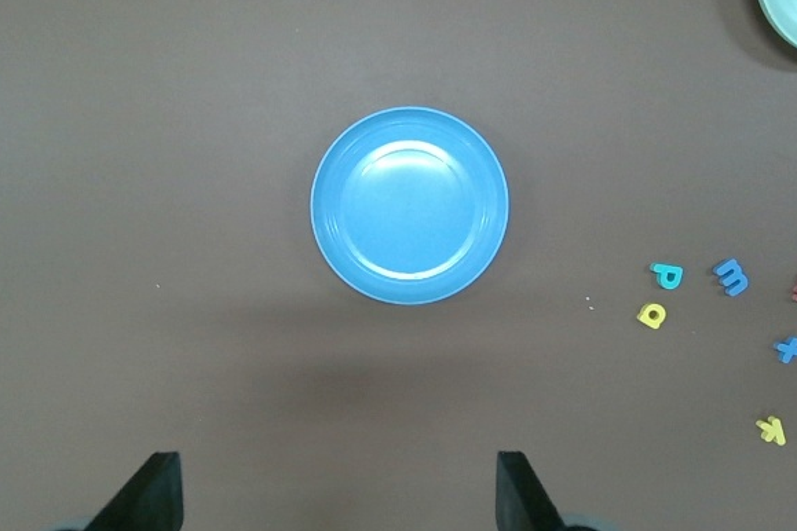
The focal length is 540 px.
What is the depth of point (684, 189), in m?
0.556
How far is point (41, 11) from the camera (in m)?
0.528
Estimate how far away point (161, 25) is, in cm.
53.0
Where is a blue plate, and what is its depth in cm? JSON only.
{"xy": [408, 204], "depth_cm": 55.1}
